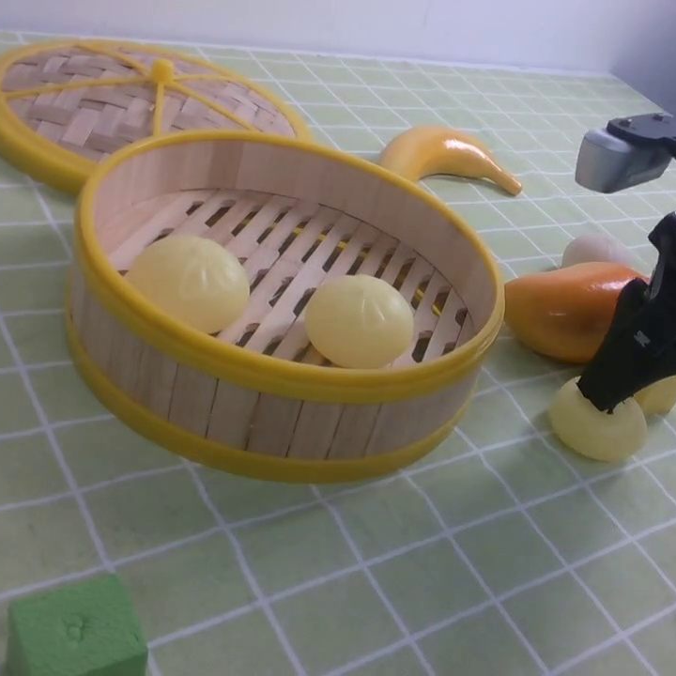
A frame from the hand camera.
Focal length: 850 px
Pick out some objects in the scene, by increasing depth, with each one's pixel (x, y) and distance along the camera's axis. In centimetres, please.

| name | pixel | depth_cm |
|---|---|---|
| green block | [89, 627] | 27.7 |
| round bamboo steamer basket | [253, 397] | 36.4 |
| pale yellow ball | [194, 281] | 39.6 |
| pale yellow ball | [357, 321] | 41.8 |
| pale yellow ball | [591, 433] | 47.4 |
| orange pear-shaped vegetable | [565, 314] | 52.8 |
| garlic bulb | [589, 247] | 64.1 |
| yellow banana | [419, 152] | 67.4 |

